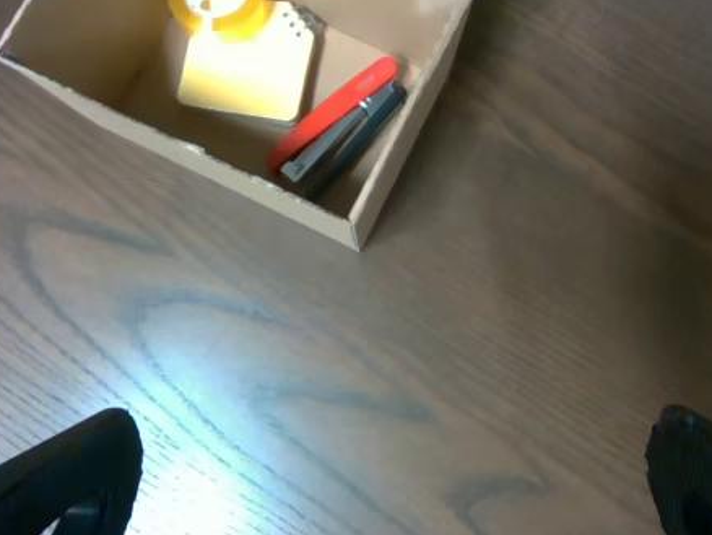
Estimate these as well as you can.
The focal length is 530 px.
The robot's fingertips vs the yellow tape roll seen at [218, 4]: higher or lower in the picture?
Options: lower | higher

lower

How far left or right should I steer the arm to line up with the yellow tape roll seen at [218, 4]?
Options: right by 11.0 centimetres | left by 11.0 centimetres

left by 11.0 centimetres

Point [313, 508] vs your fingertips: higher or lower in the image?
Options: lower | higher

lower

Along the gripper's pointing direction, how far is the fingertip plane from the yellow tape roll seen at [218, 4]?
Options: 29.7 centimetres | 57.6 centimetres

29.7 centimetres

